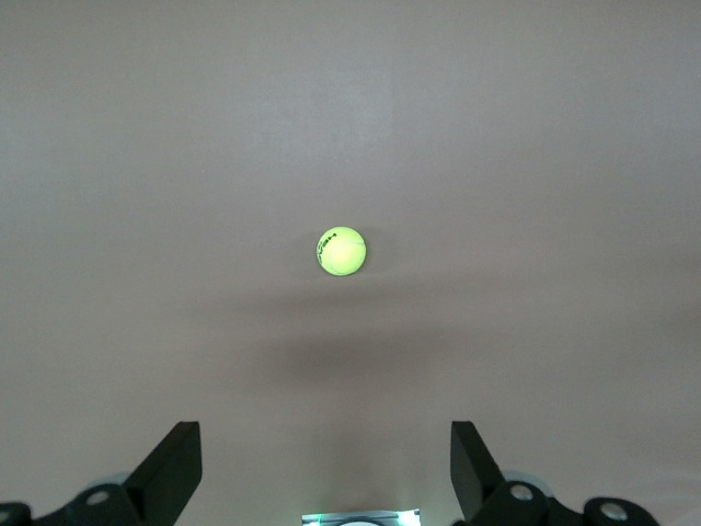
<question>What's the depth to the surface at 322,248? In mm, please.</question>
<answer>559 mm</answer>
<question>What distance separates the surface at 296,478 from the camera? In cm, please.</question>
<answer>67.2 cm</answer>
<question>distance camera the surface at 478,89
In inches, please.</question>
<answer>21.8 in</answer>
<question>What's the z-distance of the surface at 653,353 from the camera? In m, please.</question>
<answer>0.628 m</answer>
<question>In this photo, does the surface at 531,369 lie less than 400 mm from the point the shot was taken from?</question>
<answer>no</answer>
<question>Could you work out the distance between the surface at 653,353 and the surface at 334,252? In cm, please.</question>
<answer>50.1 cm</answer>
